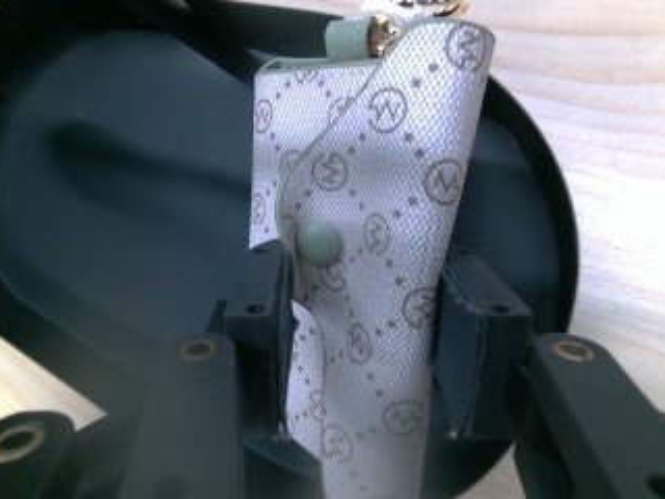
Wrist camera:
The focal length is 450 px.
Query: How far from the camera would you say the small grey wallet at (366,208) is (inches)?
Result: Depth: 3.3 inches.
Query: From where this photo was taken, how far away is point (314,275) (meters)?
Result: The camera is 0.092 meters from point (314,275).
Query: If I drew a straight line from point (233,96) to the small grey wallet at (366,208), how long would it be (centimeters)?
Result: They're about 12.2 centimeters apart.
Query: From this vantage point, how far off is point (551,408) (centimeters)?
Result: Estimated at 6.2 centimeters.
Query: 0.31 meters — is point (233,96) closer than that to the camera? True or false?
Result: true
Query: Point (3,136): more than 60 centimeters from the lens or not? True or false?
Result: false
